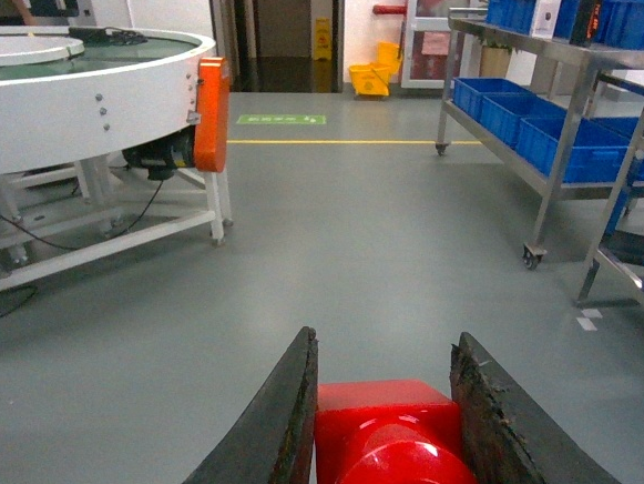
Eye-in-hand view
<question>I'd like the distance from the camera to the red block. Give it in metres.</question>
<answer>about 0.08 m</answer>
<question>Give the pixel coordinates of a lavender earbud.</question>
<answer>This image doesn't seem to have a lavender earbud in it.</answer>
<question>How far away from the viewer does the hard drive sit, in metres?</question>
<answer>I don't see any hard drive in this image.</answer>
